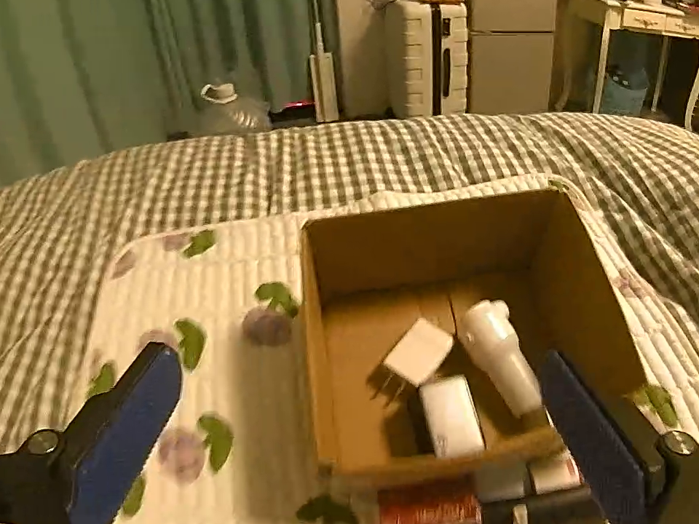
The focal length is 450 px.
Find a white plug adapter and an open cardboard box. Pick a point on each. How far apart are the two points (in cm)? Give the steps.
White plug adapter: pixel (418, 351), depth ≈ 35.6 cm
Open cardboard box: pixel (580, 291), depth ≈ 32.8 cm
Offset in the image plane ≈ 14.0 cm
Depth offset = 35.6 - 32.8 = 2.8 cm
Distance = √(offset in the image plane² + depth offset²) = √(14.0² + 2.8²) = 14.3 cm
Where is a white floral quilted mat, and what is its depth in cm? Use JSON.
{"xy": [201, 291], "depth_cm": 42.1}
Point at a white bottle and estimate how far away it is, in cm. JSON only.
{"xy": [499, 354], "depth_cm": 33.6}
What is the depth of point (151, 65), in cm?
193.6
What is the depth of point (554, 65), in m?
2.106
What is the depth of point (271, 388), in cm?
35.6
